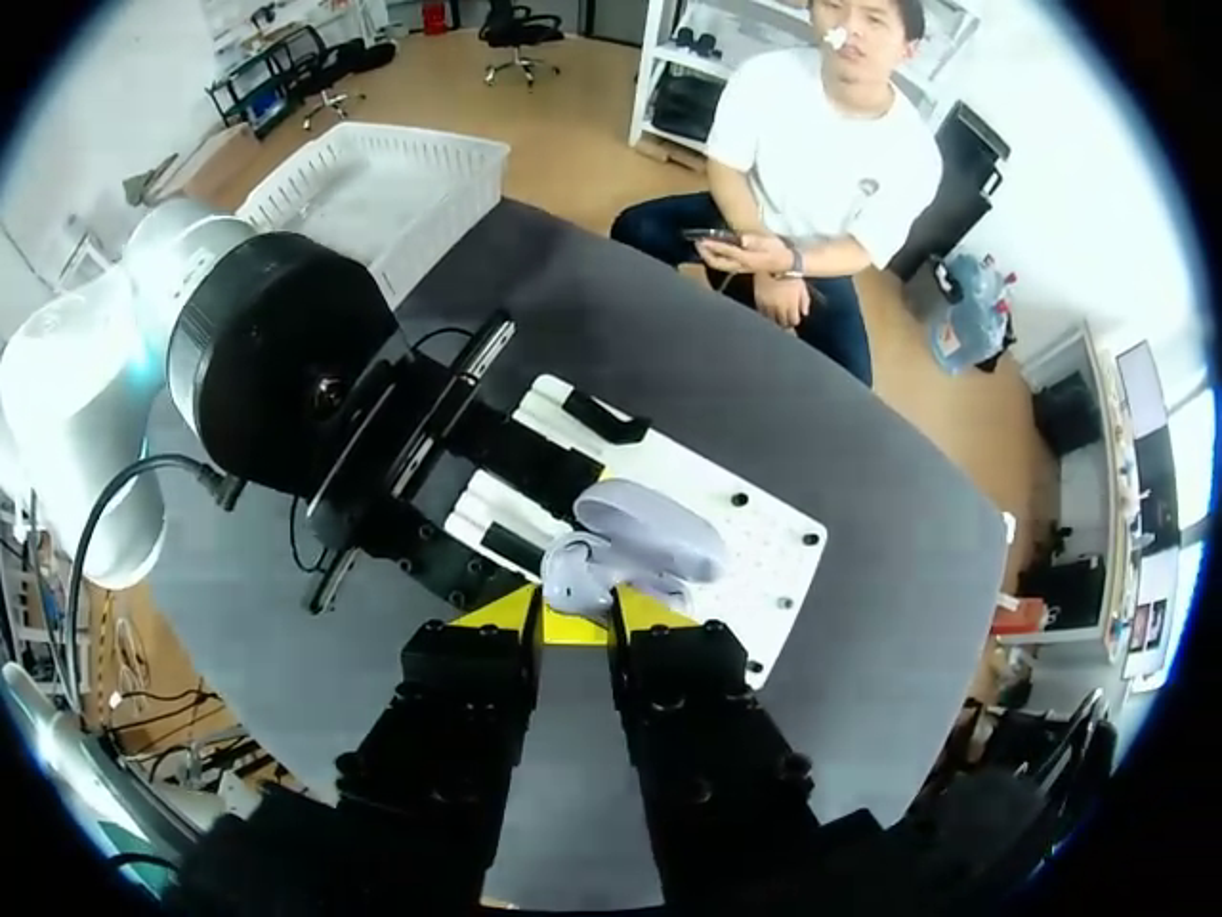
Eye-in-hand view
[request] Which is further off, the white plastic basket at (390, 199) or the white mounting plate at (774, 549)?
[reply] the white plastic basket
